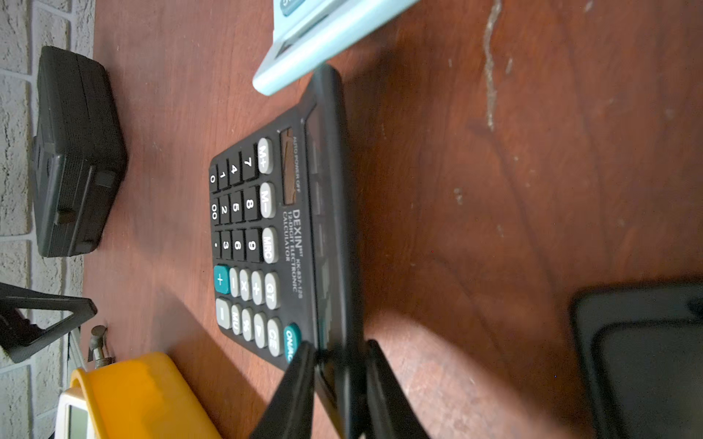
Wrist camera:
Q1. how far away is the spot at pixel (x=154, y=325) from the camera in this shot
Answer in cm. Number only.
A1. 27.8

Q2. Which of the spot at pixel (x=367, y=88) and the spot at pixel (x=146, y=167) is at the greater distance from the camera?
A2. spot at pixel (x=146, y=167)

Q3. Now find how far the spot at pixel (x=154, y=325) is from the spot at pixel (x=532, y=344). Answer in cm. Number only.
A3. 34.4

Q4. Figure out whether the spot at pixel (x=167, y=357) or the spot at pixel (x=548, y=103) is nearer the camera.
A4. spot at pixel (x=548, y=103)

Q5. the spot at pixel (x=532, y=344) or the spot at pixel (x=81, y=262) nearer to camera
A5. spot at pixel (x=532, y=344)

